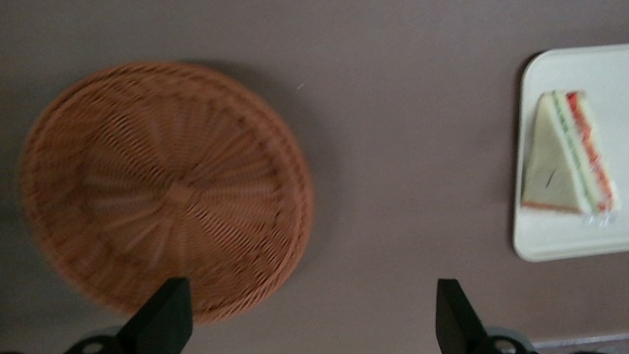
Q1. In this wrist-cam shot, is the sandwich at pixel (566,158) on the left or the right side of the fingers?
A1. right

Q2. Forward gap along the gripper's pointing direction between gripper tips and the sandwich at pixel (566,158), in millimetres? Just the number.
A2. 274

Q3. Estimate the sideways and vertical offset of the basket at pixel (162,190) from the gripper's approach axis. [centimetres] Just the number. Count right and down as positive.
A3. (-19.3, 4.1)

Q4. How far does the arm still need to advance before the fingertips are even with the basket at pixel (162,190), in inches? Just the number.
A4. 11.8

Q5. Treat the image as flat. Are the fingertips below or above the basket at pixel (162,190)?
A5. below

